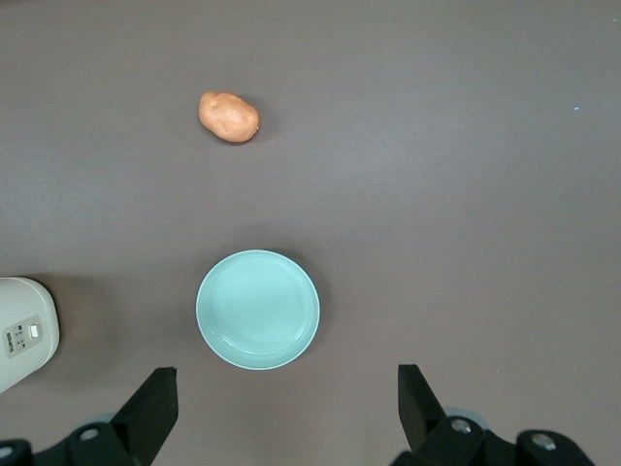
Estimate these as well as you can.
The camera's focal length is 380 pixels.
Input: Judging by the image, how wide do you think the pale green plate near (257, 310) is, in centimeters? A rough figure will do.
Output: 20
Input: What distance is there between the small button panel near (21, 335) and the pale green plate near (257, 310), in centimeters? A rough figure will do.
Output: 34
